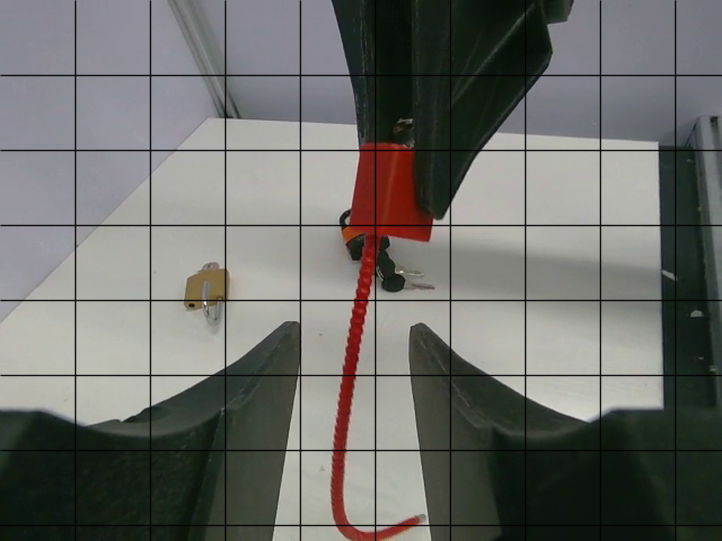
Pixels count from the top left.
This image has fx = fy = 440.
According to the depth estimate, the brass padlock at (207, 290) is 44.5 centimeters from the camera.
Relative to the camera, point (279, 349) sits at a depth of 11.8 centimeters.
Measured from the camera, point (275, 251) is 52.7 centimeters away.
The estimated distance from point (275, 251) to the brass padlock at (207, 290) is 10.7 centimeters.
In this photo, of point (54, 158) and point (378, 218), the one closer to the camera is point (378, 218).
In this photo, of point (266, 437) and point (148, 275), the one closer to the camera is point (266, 437).
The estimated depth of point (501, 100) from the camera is 16.2 centimeters.
